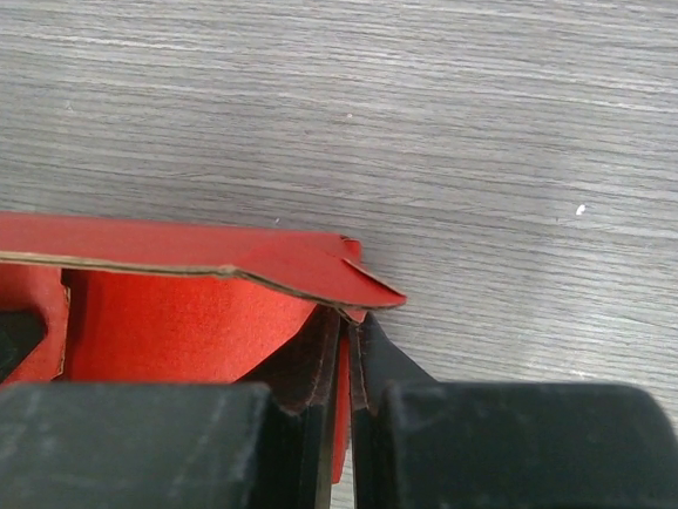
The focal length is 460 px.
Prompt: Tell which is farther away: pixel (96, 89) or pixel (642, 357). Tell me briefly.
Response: I'd go with pixel (96, 89).

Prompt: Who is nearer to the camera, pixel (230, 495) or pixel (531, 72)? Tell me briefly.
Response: That would be pixel (230, 495).

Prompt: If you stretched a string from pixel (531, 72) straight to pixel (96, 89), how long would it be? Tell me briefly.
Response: Straight line: 6.9 inches.

